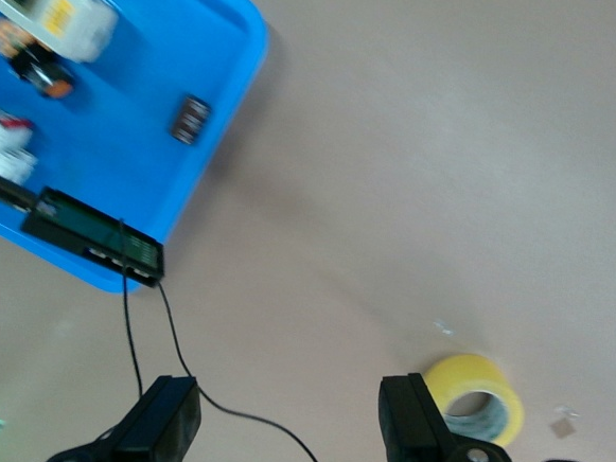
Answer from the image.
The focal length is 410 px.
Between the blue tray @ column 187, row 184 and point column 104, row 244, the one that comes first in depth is point column 104, row 244.
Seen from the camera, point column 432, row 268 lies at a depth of 18 inches.
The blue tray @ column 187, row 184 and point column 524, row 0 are 14 inches apart.
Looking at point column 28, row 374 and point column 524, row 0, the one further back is point column 28, row 374.
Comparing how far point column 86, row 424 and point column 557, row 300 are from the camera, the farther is point column 86, row 424.
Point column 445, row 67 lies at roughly 16 inches from the camera.
